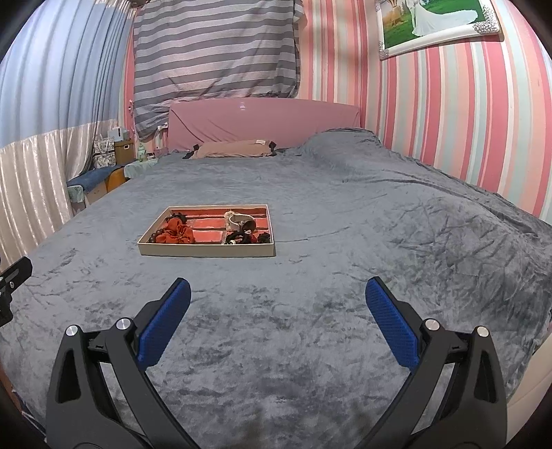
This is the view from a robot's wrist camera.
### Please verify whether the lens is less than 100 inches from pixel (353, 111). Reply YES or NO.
YES

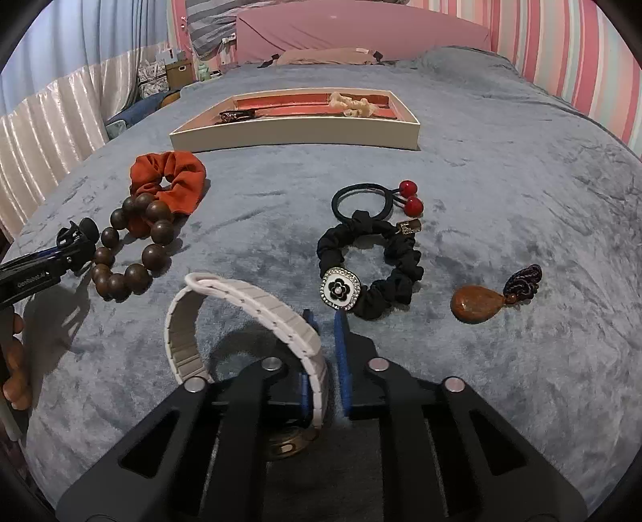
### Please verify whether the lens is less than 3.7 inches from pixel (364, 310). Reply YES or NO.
NO

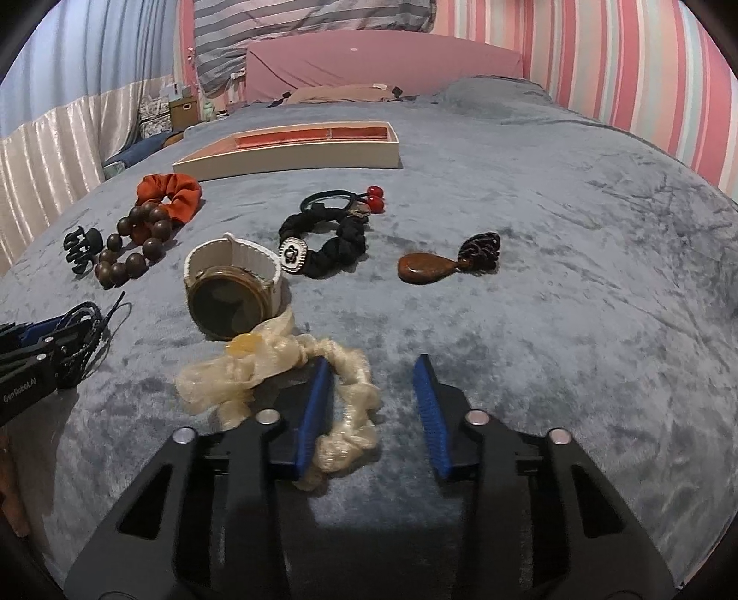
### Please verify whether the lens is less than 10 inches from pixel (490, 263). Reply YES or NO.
YES

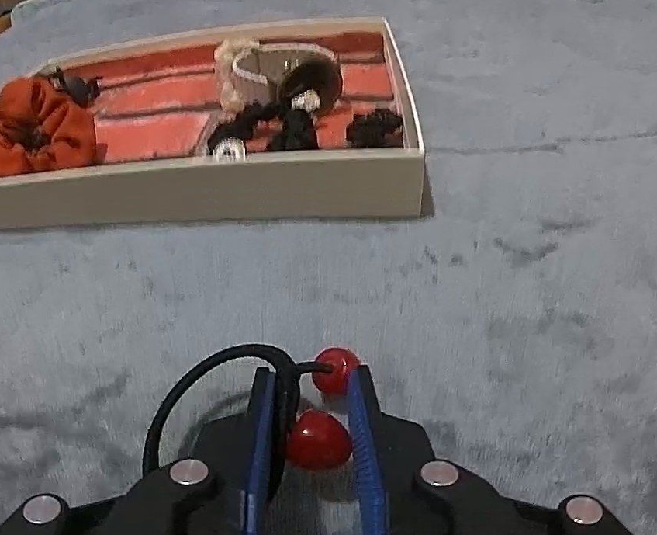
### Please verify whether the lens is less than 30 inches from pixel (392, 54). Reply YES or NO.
YES

